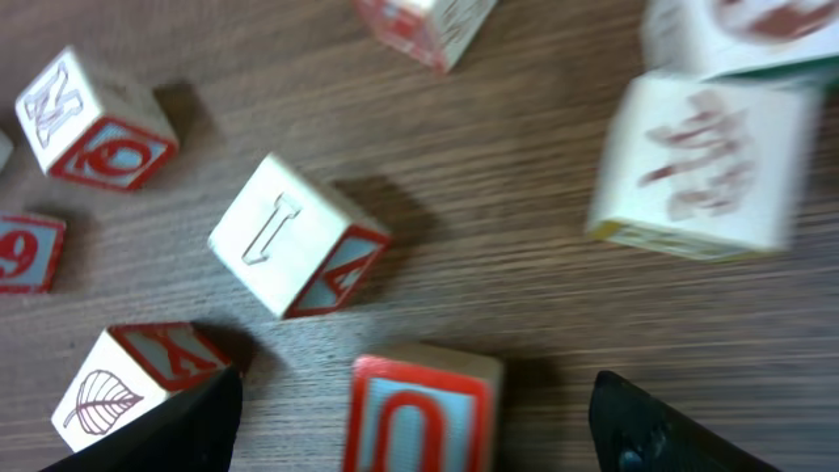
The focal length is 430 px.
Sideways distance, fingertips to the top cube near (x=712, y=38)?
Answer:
right 6.1 cm
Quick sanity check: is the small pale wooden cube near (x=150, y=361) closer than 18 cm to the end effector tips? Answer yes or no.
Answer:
yes
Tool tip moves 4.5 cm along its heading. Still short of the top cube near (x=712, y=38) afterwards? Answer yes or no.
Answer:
no
